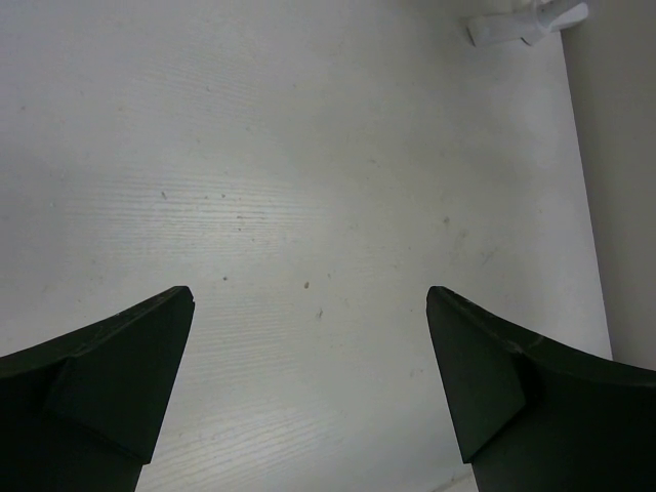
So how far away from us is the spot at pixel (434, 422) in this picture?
In this image, the depth of the spot at pixel (434, 422) is roughly 39.9 cm.
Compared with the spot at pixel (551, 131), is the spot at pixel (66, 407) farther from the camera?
No.
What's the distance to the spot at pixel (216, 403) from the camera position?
From the lens, the spot at pixel (216, 403) is about 28.2 cm away.
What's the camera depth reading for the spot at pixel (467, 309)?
Relative to the camera, the spot at pixel (467, 309) sits at a depth of 11.6 cm.
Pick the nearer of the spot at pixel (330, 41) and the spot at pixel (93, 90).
Between the spot at pixel (330, 41) and the spot at pixel (93, 90), the lens is nearest to the spot at pixel (93, 90).
